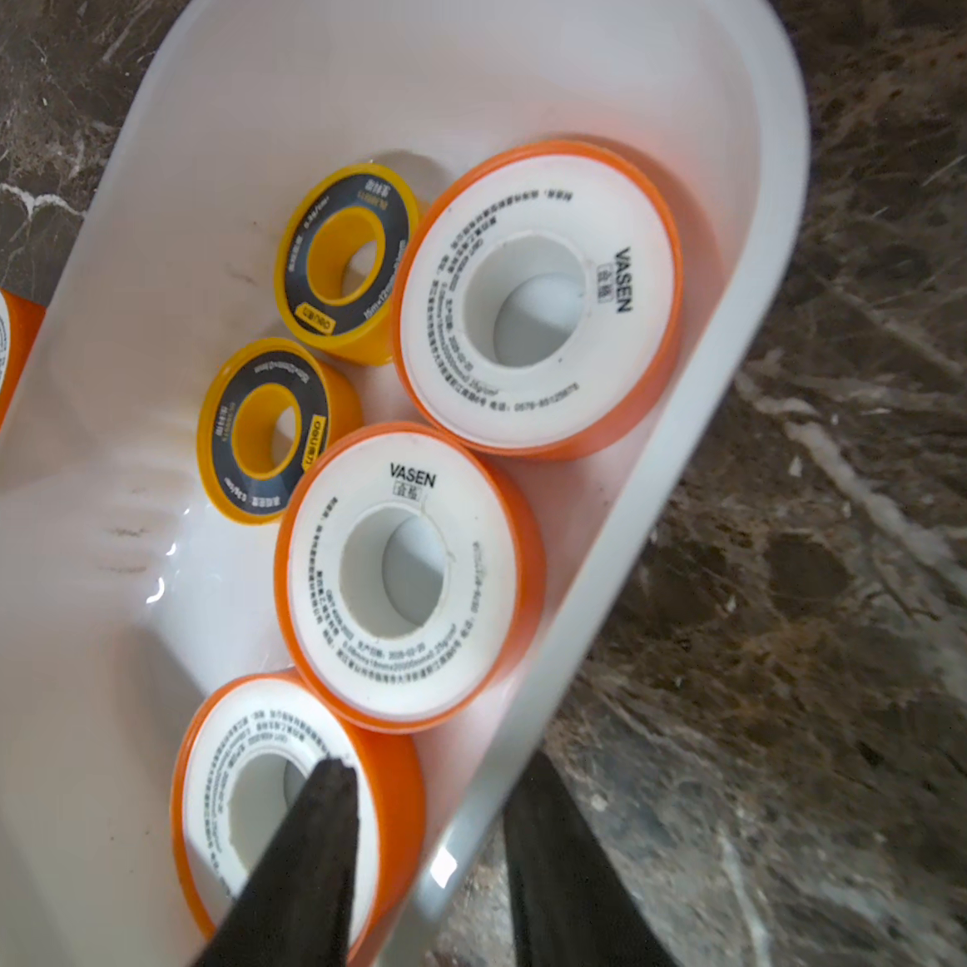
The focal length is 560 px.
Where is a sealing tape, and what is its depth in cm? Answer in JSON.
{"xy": [540, 285], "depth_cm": 14.8}
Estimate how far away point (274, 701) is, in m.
0.15
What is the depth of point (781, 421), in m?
0.13
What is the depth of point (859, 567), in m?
0.12
